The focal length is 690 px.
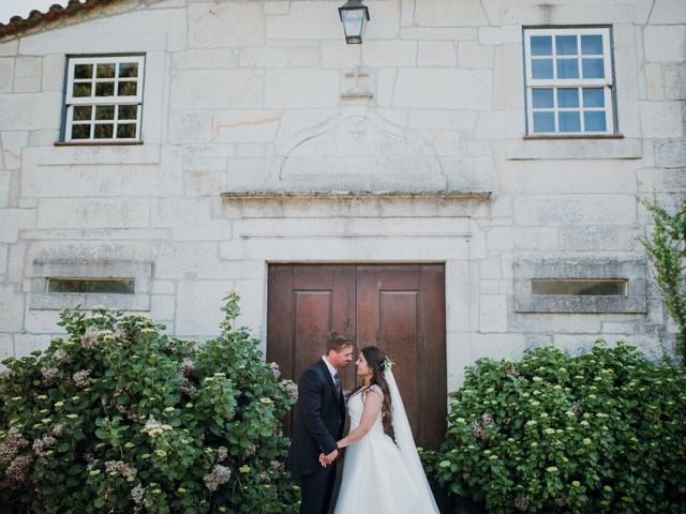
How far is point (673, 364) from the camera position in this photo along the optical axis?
6395mm

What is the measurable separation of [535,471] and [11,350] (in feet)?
16.8

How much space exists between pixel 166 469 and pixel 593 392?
350 cm

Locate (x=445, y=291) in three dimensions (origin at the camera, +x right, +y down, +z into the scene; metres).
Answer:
(1.00, 0.34, 6.72)

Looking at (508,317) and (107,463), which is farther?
(508,317)

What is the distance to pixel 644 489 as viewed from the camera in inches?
221

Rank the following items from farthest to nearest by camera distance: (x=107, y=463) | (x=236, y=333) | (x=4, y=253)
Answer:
(x=4, y=253) > (x=236, y=333) > (x=107, y=463)

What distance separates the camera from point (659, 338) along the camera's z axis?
6461 millimetres

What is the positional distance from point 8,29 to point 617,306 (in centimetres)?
687

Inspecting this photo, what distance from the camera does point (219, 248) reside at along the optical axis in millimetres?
6875

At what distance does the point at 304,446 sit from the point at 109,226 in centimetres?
318

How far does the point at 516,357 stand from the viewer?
653 centimetres

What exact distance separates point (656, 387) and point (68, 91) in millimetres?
6440

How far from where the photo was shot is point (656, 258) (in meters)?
6.52

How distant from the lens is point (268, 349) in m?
6.79

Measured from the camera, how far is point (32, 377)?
573cm

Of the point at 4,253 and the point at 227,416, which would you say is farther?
the point at 4,253

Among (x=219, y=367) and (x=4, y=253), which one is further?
(x=4, y=253)

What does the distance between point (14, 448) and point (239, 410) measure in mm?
1701

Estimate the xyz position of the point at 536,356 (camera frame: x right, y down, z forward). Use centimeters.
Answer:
(174, 89, 618)

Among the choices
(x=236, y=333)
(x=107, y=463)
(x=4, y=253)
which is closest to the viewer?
(x=107, y=463)

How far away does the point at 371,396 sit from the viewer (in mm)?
5555

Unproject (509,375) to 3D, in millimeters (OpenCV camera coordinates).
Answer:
(1468, 1043, 6047)
